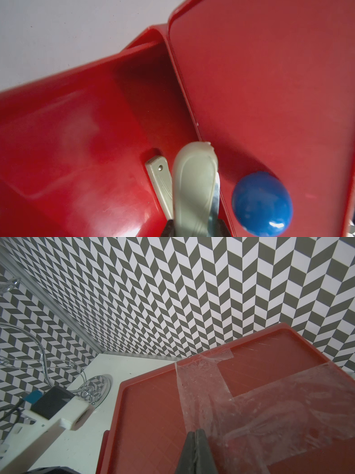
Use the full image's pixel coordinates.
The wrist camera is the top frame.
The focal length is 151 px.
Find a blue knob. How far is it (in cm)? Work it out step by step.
Pixel: (262, 205)
Endpoints: (238, 221), (286, 190)
Apparent span = sqrt((286 - 238)**2 + (221 - 190)**2) = 57 px
Physical span ~ 3.1 cm
Depth = focal length * physical span / apparent span = 151 * 3.1 / 57 = 8.2 cm
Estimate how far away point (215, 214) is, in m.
0.081
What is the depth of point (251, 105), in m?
0.073
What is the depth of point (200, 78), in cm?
8.3
